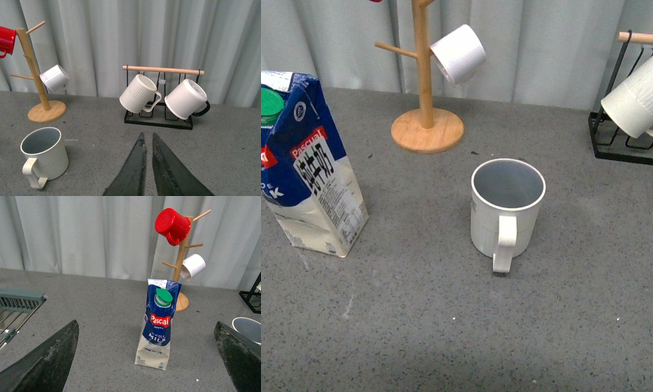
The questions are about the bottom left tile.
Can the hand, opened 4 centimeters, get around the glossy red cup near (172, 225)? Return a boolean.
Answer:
False
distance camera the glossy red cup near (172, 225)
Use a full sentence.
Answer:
From the viewpoint of this photo, the glossy red cup near (172, 225) is 0.396 meters away.
